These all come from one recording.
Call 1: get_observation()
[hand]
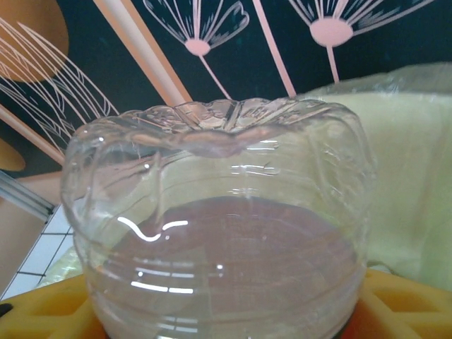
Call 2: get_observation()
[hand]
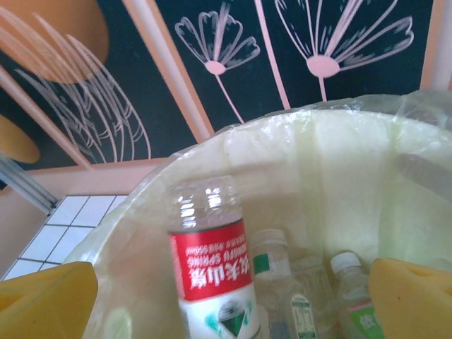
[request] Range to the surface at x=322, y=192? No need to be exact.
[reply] 11 inches
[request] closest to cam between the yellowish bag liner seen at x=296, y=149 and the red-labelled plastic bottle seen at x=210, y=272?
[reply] the red-labelled plastic bottle
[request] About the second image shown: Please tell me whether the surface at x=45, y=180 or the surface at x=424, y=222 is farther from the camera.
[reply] the surface at x=45, y=180
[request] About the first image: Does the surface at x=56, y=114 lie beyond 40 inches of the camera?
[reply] no
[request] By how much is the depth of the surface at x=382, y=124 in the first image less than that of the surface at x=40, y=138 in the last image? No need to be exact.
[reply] 19 inches
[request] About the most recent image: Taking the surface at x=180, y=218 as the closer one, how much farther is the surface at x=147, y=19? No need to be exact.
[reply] 6 inches
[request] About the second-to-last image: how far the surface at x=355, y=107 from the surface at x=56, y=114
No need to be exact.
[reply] 20 inches
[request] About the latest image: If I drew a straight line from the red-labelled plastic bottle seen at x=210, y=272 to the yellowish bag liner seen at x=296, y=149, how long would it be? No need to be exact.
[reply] 5 inches
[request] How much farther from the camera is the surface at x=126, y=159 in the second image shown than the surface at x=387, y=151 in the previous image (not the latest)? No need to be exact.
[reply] 18 inches
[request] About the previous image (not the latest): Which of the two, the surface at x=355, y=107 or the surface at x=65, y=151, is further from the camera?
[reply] the surface at x=65, y=151
